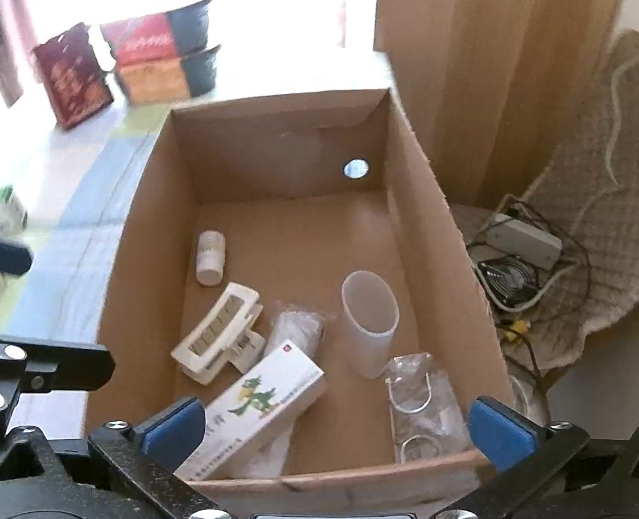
Need depth of the white hair clip near (219, 332) from the camera. No need to be exact.
It's 34 cm away.
From the camera's point of view, is the small pill bottle near (211, 258) more than 76 cm away? Yes or no?
No.
Looking at this photo, what's the depth of the green bird near (261, 405)? No need to be exact.
Looks like 27 cm.
Estimate the distance from the camera to point (83, 98). No need to be exact.
Roughly 59 cm.
Along the camera's depth axis, how much farther is point (437, 172) than point (91, 61)? No need to be exact.
Something like 41 cm.
The open cardboard box near (278, 146) and point (376, 408): which of them is farther from the lens?
That's the open cardboard box near (278, 146).
Need depth of point (464, 189) from the camera. No need to be exact.
I'd say 101 cm.
Give me the depth of point (440, 172). No need to be exact.
Around 97 cm.
